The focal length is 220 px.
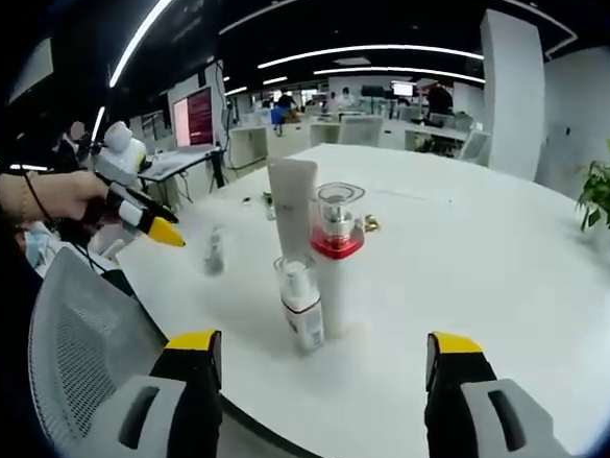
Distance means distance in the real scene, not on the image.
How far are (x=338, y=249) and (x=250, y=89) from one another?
20.144ft

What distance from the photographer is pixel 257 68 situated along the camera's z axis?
456.6 cm

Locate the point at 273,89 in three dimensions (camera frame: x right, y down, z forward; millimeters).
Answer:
(-885, -3724, 4988)

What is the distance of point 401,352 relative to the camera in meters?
0.20

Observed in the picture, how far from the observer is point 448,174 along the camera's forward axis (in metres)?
0.69

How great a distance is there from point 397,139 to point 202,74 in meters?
2.08

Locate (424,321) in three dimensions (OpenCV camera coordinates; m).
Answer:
(0.148, 0.116, 0.228)

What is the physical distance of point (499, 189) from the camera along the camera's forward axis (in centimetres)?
56.0

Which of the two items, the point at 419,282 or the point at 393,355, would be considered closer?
the point at 393,355

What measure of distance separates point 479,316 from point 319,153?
37.73 inches

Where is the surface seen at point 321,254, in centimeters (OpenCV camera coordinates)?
(1.4, 2.1, 18.0)

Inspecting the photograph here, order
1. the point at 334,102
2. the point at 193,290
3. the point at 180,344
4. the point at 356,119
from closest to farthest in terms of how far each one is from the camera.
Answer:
the point at 180,344 < the point at 193,290 < the point at 356,119 < the point at 334,102

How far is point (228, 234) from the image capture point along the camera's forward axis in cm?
46.0

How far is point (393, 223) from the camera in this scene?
1.407 ft

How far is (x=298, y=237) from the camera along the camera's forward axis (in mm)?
207

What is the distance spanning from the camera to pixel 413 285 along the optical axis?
0.28 meters

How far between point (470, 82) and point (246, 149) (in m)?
5.96

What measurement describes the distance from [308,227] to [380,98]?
5.88 m

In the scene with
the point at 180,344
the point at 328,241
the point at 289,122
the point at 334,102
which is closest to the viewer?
the point at 180,344

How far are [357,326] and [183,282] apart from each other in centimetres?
29.4

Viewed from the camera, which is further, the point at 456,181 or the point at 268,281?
the point at 456,181

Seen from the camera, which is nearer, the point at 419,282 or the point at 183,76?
the point at 419,282

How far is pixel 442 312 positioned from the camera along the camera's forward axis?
23.4 cm
